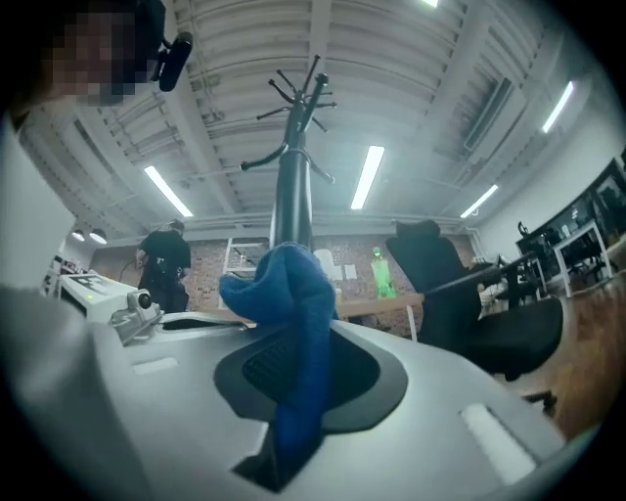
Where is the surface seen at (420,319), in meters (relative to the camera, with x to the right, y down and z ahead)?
(2.319, 1.599, 2.733)

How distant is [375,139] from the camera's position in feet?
6.24

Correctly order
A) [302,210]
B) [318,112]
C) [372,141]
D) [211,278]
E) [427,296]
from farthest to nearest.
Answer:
[211,278]
[372,141]
[318,112]
[427,296]
[302,210]

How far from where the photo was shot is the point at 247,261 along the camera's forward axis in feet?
9.38

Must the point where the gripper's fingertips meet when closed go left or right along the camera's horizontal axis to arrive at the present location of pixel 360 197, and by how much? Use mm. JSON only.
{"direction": "right", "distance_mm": 725}

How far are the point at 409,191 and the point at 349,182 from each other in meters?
1.45

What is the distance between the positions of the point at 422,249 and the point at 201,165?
2.73 m

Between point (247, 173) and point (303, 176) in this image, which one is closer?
point (303, 176)

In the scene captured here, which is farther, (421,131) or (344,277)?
(344,277)

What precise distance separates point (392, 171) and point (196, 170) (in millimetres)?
3591

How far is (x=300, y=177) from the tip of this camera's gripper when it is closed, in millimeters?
181

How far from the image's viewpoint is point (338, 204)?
329.2 cm

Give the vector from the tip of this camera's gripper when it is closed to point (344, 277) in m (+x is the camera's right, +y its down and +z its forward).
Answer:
(0.577, 0.538, 2.828)

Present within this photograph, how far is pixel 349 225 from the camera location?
3390mm

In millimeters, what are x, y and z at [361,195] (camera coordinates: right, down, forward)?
(722, -856, 2256)

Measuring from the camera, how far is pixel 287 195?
181 millimetres

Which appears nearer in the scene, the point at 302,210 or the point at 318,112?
the point at 302,210

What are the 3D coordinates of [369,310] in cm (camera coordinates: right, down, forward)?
(10.6, 12.6, 27.7)

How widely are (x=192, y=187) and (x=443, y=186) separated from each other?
540.0 centimetres

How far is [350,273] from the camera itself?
9.772 ft

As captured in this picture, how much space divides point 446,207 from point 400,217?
1.62 meters

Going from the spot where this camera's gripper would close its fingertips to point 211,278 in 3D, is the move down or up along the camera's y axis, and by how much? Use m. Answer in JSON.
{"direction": "down", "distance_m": 0.560}

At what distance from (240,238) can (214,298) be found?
1375 mm

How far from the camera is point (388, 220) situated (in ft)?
10.70

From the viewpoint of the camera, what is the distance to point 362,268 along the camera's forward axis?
305.5cm

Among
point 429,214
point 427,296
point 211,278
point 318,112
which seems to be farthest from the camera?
point 429,214

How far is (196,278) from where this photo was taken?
2.56 m
